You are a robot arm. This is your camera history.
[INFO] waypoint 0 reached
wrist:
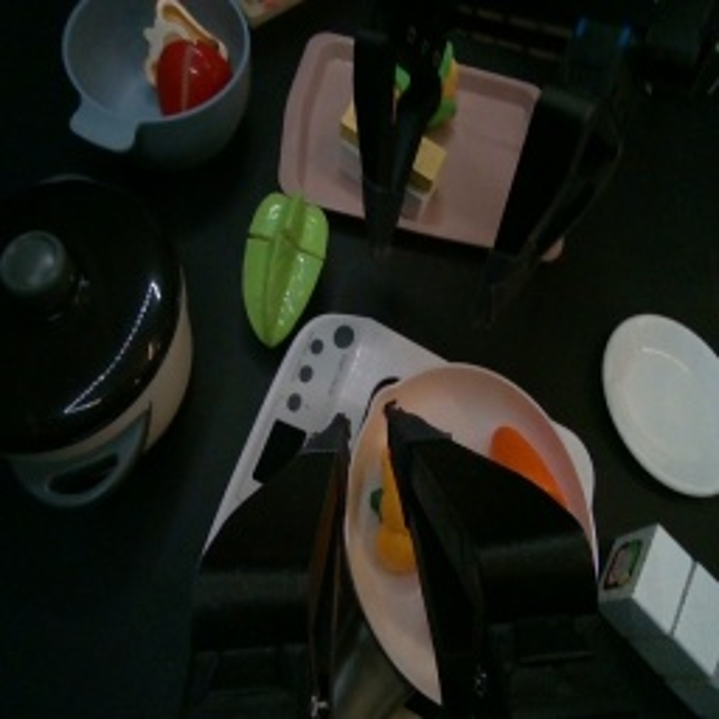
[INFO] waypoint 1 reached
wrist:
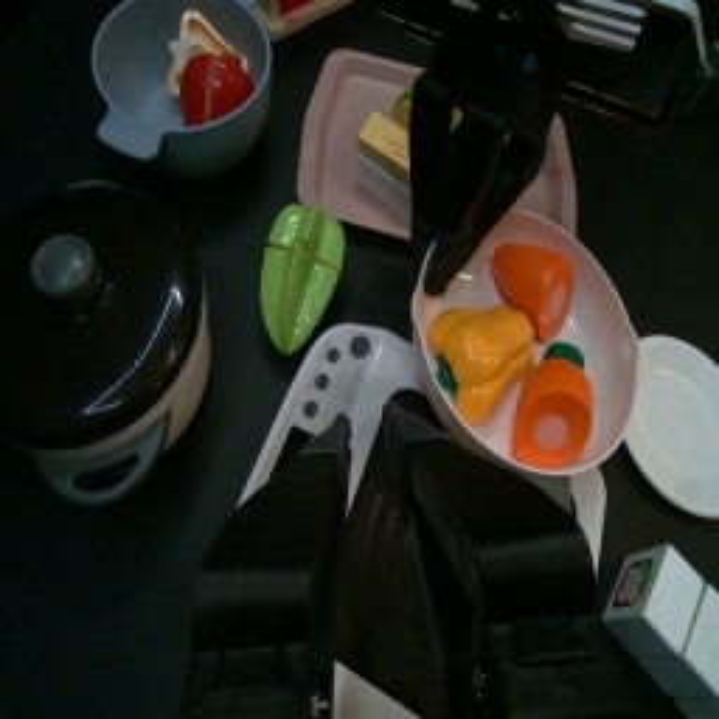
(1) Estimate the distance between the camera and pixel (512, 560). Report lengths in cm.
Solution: ~7.2 cm
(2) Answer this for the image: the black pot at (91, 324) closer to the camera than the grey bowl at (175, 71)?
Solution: yes
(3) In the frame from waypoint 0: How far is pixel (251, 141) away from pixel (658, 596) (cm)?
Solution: ~34.6 cm
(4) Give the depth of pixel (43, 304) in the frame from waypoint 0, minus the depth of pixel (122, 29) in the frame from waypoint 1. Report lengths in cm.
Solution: -13.6 cm
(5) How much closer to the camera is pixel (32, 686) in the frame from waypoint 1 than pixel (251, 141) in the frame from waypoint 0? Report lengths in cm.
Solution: 13.3 cm
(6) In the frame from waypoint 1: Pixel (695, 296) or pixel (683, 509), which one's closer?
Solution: pixel (683, 509)
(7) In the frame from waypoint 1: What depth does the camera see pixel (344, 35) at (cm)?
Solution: ~41.5 cm
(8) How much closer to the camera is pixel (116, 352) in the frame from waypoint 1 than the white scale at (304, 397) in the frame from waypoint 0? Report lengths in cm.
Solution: 6.1 cm
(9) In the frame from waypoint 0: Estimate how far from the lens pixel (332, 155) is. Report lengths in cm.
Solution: ~34.5 cm
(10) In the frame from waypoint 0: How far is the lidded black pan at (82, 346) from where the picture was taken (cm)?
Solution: ~19.2 cm
